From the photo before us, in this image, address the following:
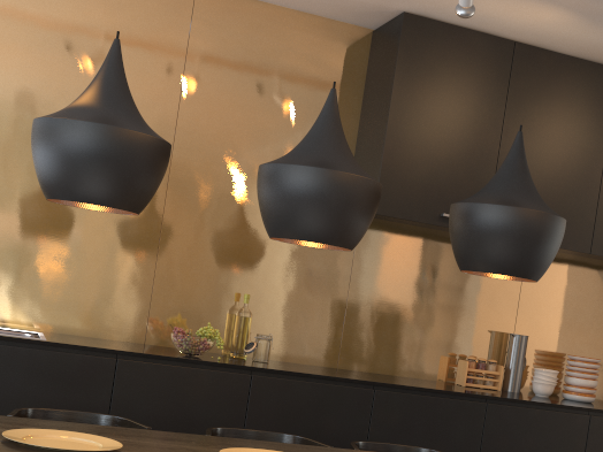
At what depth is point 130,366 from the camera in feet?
15.3

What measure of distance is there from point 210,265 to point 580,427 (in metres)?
2.17

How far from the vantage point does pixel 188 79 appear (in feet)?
18.1

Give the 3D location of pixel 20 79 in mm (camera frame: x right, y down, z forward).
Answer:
(-1384, -711, 5275)

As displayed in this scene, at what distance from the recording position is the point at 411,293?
229 inches

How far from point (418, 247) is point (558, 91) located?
1161 mm

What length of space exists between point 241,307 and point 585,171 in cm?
204

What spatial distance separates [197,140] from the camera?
5507 mm

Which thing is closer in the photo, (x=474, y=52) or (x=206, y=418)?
(x=206, y=418)

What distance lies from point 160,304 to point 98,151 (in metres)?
2.50

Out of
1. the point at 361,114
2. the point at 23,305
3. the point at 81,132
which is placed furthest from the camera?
the point at 361,114

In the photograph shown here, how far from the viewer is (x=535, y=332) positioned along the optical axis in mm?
6019

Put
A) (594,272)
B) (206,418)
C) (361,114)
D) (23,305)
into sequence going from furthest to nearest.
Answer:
(594,272), (361,114), (23,305), (206,418)

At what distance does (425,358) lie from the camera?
19.1ft

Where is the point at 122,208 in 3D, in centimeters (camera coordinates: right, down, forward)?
(-53, -5, 309)

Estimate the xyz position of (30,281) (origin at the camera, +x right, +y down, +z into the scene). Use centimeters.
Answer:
(-136, 29, 525)

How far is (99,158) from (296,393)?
2188 mm

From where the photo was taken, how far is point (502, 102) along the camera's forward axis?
5.48m

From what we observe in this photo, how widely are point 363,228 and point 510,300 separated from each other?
115 inches

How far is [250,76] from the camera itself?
5598mm

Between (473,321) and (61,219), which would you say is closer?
(61,219)

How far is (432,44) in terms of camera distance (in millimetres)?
5376

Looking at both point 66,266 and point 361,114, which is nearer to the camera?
point 66,266
